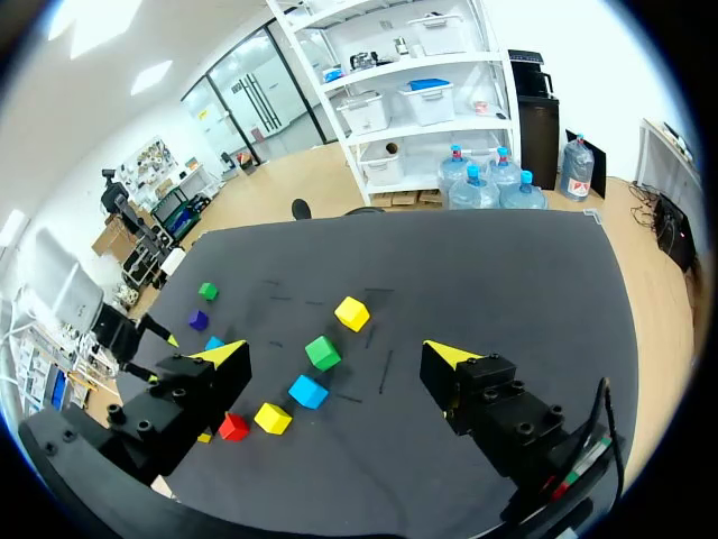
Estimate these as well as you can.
Would a person facing the camera see the blue cube at x=307, y=392 to the right of the small purple cube at x=198, y=320? -> no
If the wrist camera were aimed at the blue cube at x=307, y=392, which way should it pan to aim at the small purple cube at x=198, y=320, left or right? -> left
Dragging both straight at the camera, does the green cube at x=322, y=354 reach it after the small purple cube at x=198, y=320? -> no
In a depth map where nearer surfaces are rendered brighter, which of the blue cube at x=307, y=392 or the small purple cube at x=198, y=320 would appear brighter? -> the blue cube
